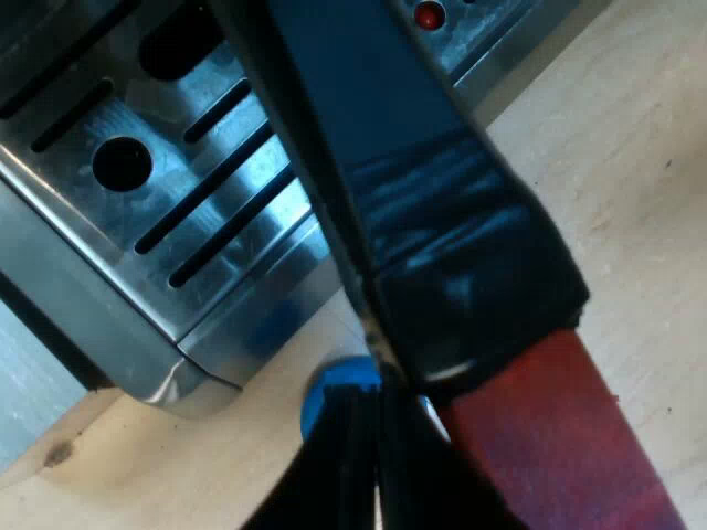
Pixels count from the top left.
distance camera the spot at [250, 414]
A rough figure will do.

About 0.27 m.

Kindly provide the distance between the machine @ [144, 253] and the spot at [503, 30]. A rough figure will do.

About 0.14 m.

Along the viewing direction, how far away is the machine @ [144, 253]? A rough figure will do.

About 0.22 m.

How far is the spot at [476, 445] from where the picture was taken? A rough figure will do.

About 0.09 m.

